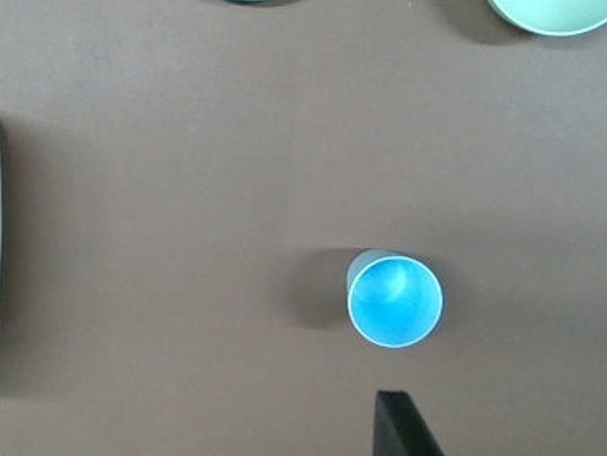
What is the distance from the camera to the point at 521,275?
642mm

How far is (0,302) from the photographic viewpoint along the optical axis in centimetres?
61.2

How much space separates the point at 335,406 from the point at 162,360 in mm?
175

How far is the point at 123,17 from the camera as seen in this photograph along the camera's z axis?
576 millimetres

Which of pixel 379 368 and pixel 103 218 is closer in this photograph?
pixel 103 218

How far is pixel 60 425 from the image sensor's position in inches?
25.07

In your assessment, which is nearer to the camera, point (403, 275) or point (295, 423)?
point (403, 275)

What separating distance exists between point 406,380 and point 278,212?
0.676 feet

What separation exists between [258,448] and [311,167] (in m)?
0.284

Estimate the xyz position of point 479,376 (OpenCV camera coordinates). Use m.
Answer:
(0.168, 0.142, 0.656)

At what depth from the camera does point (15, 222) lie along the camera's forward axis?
600 millimetres

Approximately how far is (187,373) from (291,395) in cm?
10.5

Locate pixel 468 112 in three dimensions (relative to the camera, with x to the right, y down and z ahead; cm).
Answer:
(15.1, -10.8, 61.2)

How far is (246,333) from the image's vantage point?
24.96 inches

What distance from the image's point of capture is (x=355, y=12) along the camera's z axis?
0.590m

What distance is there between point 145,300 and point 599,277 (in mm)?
433

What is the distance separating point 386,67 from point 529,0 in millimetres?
136

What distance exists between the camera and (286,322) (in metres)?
0.635

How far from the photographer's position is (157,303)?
62.3 cm

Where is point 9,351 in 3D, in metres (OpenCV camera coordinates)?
(-0.293, 0.124, 0.621)
